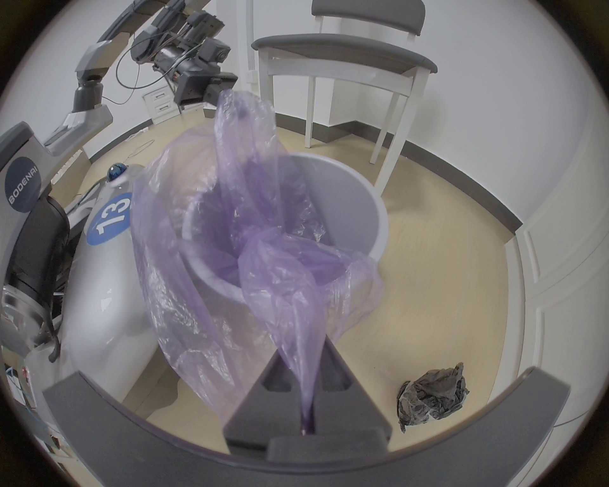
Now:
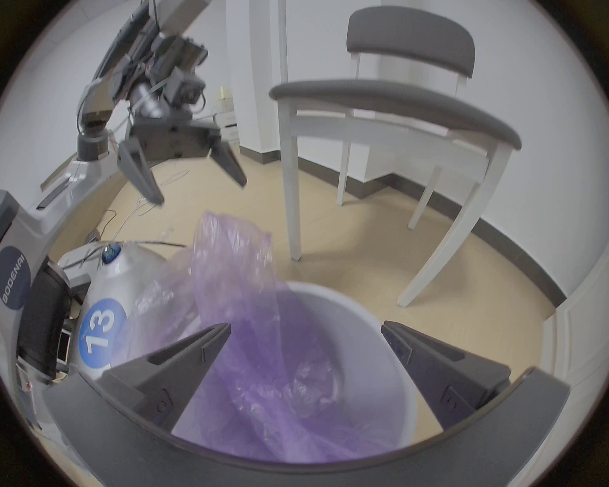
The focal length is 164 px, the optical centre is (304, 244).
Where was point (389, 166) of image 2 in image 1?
[351, 114]
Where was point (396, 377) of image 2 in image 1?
[363, 190]
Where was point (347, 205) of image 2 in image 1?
[315, 148]
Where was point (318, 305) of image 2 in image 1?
[301, 166]
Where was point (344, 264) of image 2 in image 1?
hidden
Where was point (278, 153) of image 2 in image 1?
hidden
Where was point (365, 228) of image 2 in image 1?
hidden
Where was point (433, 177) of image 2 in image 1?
[386, 120]
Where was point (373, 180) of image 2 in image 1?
[337, 126]
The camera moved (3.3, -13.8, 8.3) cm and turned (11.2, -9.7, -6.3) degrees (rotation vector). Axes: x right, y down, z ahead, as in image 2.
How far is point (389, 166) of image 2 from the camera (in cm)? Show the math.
Match in image 1: (351, 114)
Lens distortion: too large to triangulate
Depth by eye: about 76.0 cm
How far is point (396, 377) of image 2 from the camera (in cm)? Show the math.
Match in image 1: (363, 190)
Lens distortion: too large to triangulate
Depth by eye: about 10.9 cm
